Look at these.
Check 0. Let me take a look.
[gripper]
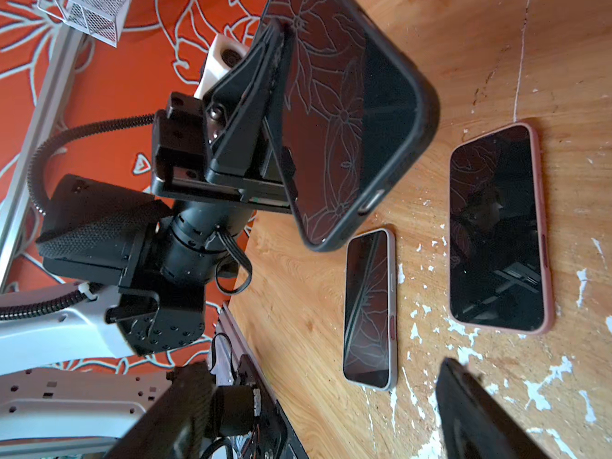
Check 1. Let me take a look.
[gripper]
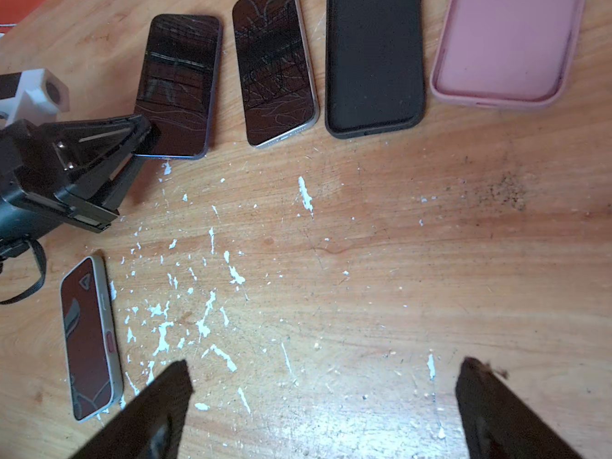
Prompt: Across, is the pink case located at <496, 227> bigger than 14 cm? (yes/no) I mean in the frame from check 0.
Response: no

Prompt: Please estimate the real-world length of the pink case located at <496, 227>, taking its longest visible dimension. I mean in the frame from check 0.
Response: About 14.8 cm.

